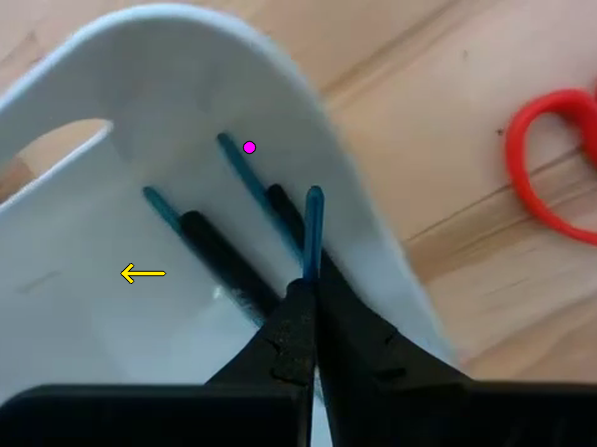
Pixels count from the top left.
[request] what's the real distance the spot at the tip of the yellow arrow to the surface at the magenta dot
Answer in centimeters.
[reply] 7.2 cm.
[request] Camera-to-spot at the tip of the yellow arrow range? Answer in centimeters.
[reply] 15.4 cm.
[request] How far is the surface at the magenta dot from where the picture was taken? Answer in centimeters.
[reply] 13.2 cm.
